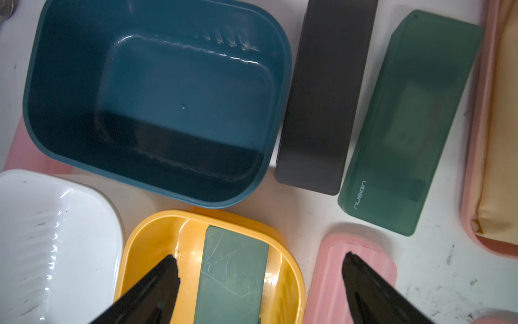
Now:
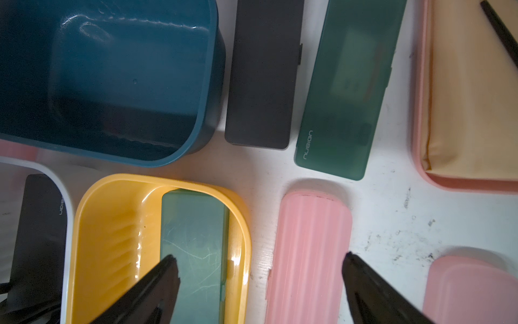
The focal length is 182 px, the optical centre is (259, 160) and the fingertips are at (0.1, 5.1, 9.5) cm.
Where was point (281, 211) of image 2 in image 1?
[321, 253]
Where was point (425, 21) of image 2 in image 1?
[487, 84]
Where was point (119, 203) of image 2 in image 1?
[162, 231]
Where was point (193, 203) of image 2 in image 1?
[238, 241]
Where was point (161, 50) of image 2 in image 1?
[213, 79]
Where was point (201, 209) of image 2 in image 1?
[245, 248]
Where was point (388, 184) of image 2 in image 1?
[431, 237]
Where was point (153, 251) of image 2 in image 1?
[191, 282]
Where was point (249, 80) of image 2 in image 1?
[305, 123]
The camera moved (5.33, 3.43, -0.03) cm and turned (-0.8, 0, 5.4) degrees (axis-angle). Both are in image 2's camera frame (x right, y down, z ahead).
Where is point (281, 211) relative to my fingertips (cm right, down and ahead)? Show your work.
In image 1: (321, 253)
Lens distortion: small
Corrected for the turn = (321, 253) rotated by (0.8, 0, -5.4) degrees = (329, 244)
Shift in x = 329 - 281 = 48 px
Pixels from centre = 329 - 259 = 70 px
Depth = (focal length * move right - pixels from centre * move ahead) / shift = (182 * 5.33 - 70 * (-0.03)) / 48 = (970.06 - (-2.1)) / 48 = 972.16 / 48 = 20.3 cm
Right of the camera ≈ 2.4 cm
Down from the camera ≈ 5.3 cm
Offset = (right, down, depth) - fingertips = (2.4, 5.3, 20.3) - (0.1, 5.1, 9.5) = (2.3, 0.2, 10.8) cm
Would the fingertips close on that exact spot? no
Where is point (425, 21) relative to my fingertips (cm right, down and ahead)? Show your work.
In image 1: (487, 84)
Lens distortion: small
Corrected for the turn = (487, 84) rotated by (0.8, 0, -5.4) degrees = (480, 60)
Shift in x = 480 - 425 = 55 px
Pixels from centre = 480 - 259 = 221 px
Depth = (focal length * move right - pixels from centre * move ahead) / shift = (182 * 5.33 - 221 * (-0.03)) / 55 = (970.06 - (-6.63)) / 55 = 976.69 / 55 = 17.8 cm
Right of the camera ≈ 16.3 cm
Down from the camera ≈ -12.7 cm
Offset = (right, down, depth) - fingertips = (16.3, -12.7, 17.8) - (0.1, 5.1, 9.5) = (16.2, -17.8, 8.3) cm
Would the fingertips close on that exact spot? no
